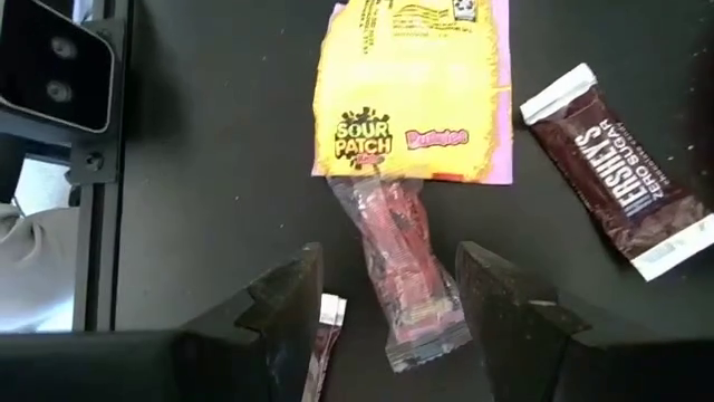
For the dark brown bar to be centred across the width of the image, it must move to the left.
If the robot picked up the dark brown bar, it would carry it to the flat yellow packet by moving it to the left in the frame.
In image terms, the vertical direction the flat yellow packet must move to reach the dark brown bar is down.
